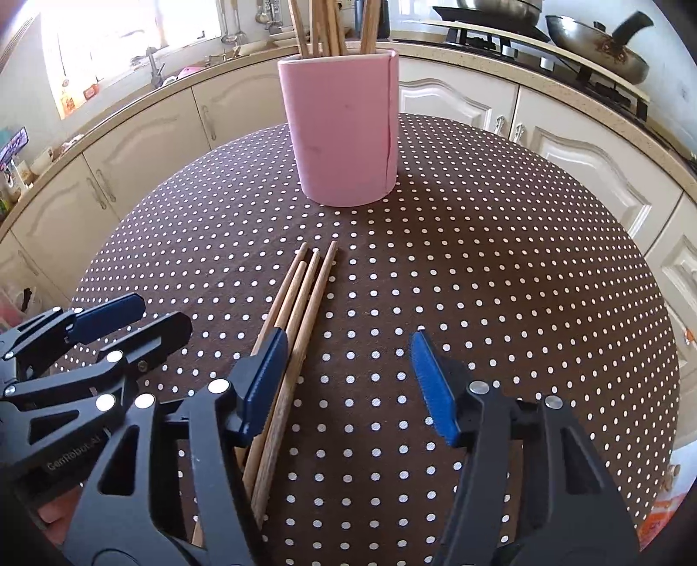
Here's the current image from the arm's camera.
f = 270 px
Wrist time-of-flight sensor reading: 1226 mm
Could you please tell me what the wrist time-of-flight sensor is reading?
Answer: 1226 mm
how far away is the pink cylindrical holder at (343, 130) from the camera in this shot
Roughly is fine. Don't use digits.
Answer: fifteen centimetres
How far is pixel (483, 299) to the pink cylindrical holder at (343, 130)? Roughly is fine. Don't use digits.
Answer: thirteen centimetres
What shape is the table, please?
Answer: Round
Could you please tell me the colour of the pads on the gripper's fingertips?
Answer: The pads on the gripper's fingertips are blue.
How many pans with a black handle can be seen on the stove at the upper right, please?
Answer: One pan
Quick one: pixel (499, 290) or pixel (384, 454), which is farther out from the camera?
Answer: pixel (499, 290)
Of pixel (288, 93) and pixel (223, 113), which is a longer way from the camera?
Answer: pixel (223, 113)
